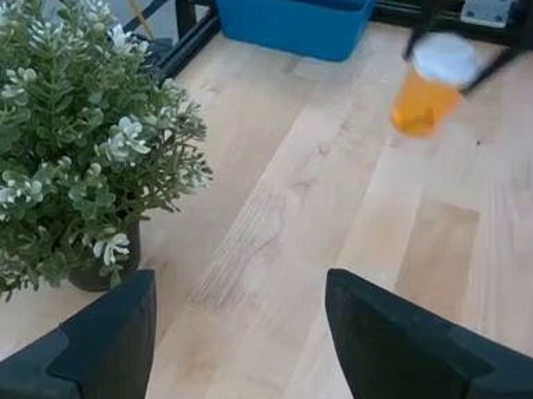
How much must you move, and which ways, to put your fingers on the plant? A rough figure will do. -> 9 cm left, 1 cm up and 13 cm forward.
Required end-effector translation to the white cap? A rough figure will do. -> Should be 16 cm right, 5 cm up and 23 cm forward.
